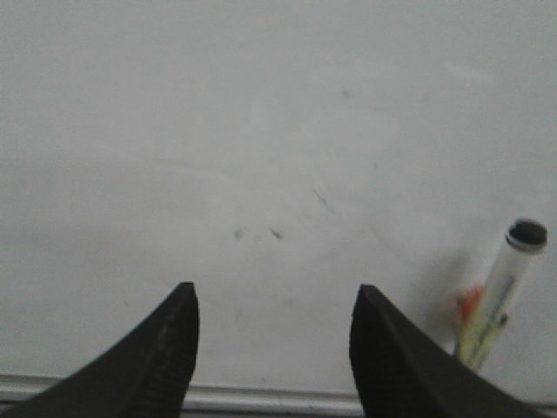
camera-to-pixel column 445, row 391 distance (inches): 3
camera-to-pixel column 45, row 116 distance (inches): 6
camera-to-pixel column 31, row 97 distance (inches): 6
camera-to-pixel column 421, row 162 distance (inches): 7
camera-to-pixel column 182, row 97 distance (inches): 6
